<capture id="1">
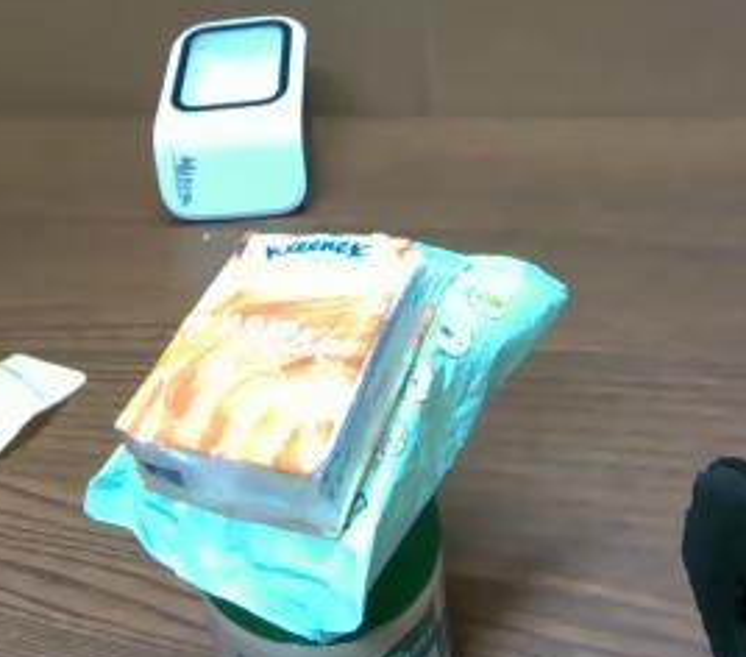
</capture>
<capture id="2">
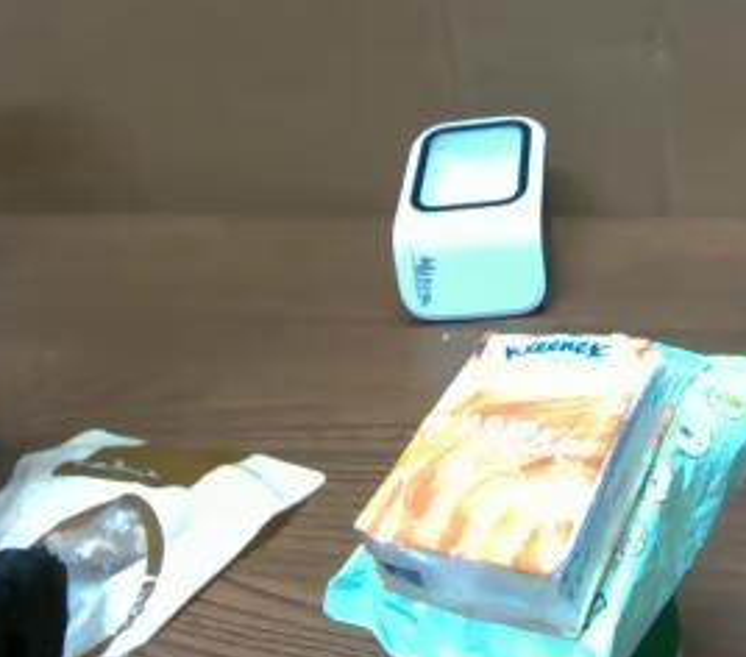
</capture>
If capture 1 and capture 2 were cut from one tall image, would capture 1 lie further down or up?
down
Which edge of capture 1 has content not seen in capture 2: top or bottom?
bottom
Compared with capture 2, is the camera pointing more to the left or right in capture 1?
right
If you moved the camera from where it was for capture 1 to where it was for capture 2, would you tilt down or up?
up
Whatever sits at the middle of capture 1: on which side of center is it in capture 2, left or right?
right
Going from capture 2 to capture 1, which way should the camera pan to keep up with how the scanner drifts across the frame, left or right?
left
